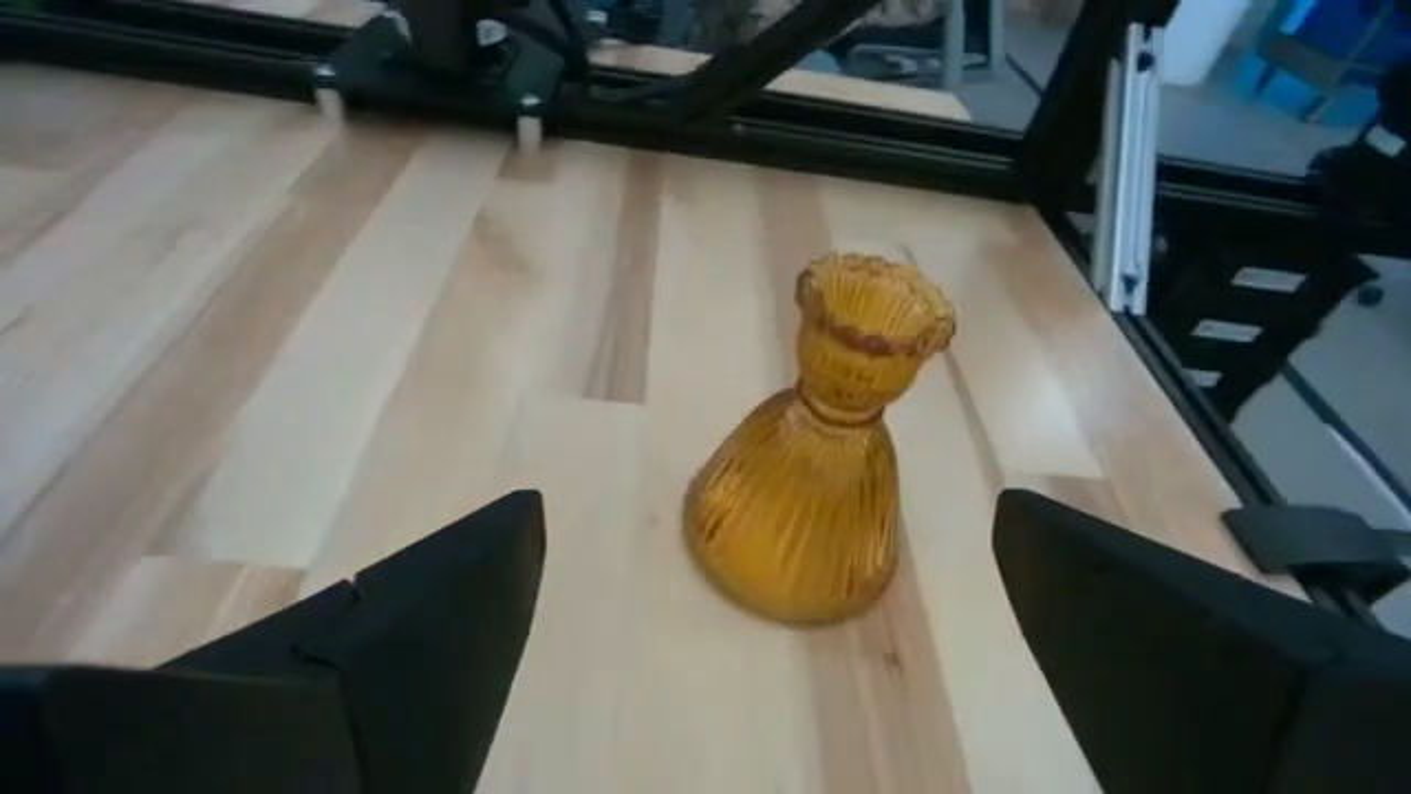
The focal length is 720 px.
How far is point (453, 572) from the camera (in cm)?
7.7
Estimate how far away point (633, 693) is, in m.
0.188
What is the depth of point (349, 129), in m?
0.387
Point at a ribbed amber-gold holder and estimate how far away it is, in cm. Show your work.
Position in the image: (790, 495)
Endpoints: (768, 617), (861, 253)
Span in the image = √((861 - 768)² + (617 - 253)²) = 376 px
True span ≈ 10.6 cm
Distance = focal length · true span / span in the image = 720 · 10.6 / 376 = 20.3 cm
